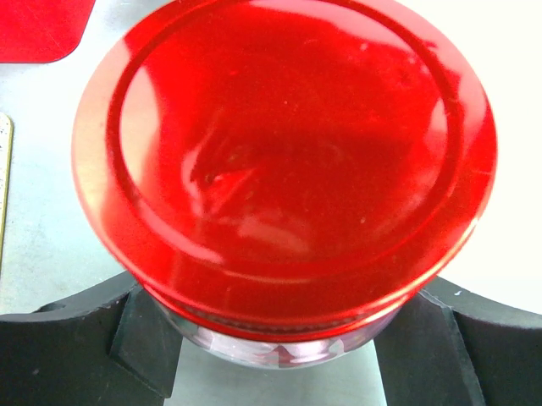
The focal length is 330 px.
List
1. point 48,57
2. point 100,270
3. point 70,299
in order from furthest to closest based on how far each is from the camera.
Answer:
1. point 48,57
2. point 100,270
3. point 70,299

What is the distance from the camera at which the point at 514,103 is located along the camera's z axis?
0.678ft

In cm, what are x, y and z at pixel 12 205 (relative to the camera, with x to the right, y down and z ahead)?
(-15.1, 0.1, 18.8)

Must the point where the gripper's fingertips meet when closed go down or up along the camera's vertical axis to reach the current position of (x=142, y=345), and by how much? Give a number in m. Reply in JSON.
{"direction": "down", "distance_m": 0.020}

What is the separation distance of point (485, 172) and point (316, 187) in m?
0.03

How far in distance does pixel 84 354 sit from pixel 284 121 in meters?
0.06

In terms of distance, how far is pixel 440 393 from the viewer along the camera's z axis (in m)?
0.08

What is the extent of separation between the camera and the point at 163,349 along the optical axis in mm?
107

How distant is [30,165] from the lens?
198mm

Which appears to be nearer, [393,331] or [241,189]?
[241,189]

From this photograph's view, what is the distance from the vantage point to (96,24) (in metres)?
0.24

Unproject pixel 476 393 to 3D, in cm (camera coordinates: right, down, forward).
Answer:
(4.0, 3.8, 6.5)

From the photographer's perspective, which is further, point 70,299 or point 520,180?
point 520,180

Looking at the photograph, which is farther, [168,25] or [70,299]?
[70,299]

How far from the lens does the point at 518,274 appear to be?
165 millimetres

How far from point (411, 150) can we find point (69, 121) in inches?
8.85

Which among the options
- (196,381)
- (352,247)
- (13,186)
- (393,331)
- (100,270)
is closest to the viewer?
(352,247)

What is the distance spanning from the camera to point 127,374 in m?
0.08

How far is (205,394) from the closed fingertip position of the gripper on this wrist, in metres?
0.07

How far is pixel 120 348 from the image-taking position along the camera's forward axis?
7.8cm

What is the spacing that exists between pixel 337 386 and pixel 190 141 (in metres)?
0.14

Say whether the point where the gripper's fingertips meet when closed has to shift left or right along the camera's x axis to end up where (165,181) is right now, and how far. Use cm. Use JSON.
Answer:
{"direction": "left", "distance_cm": 1.8}

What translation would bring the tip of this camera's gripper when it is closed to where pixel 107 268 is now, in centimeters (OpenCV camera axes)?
(-8.9, 1.5, 2.3)

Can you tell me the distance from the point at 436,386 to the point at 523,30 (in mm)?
265

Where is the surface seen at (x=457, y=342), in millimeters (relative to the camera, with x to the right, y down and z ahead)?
(37, 28, 67)

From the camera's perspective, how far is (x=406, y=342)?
3.69 inches

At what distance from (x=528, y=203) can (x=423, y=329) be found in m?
0.14
